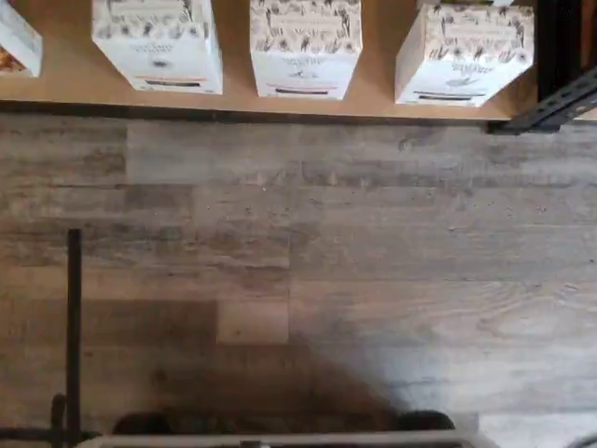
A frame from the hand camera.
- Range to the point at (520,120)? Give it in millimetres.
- roughly 802 millimetres
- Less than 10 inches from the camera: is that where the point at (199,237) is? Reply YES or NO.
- NO
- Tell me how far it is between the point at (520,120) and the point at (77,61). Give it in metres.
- roughly 0.624 metres
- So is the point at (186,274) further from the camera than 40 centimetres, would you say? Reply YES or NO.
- YES
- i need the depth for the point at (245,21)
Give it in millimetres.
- roughly 793 millimetres
